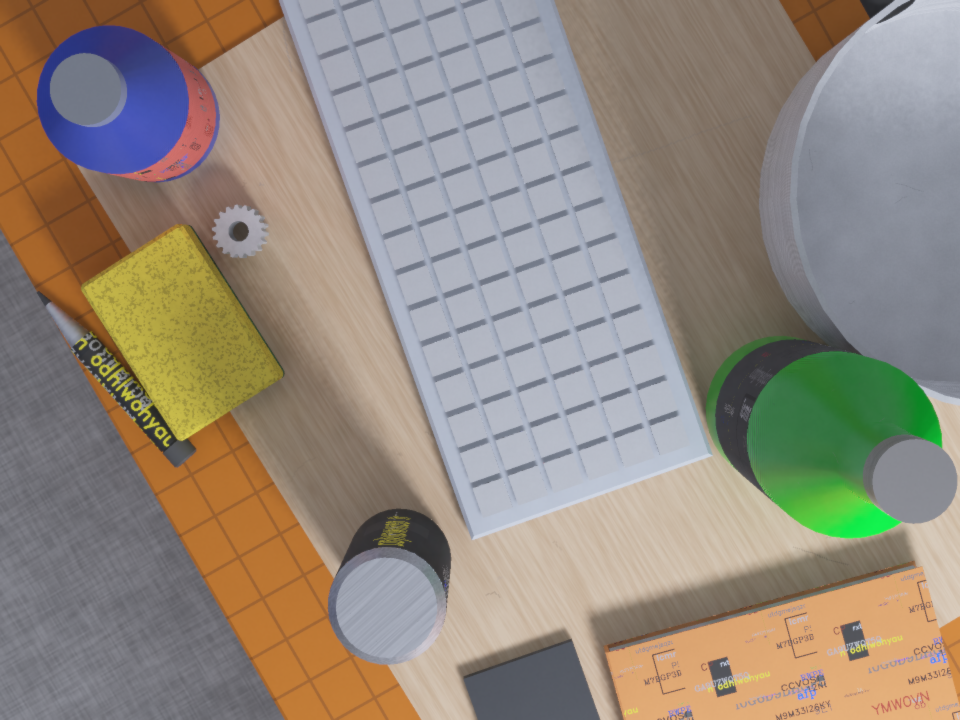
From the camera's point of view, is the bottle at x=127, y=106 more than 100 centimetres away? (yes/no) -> no
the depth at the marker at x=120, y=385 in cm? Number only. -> 94.5
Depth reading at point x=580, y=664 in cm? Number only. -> 95.9
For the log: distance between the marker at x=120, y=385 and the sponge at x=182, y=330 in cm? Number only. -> 5.0
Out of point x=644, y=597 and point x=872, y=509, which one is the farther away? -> point x=644, y=597
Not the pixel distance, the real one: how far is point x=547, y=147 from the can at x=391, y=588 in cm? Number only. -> 24.6
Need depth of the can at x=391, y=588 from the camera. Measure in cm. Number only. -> 82.8
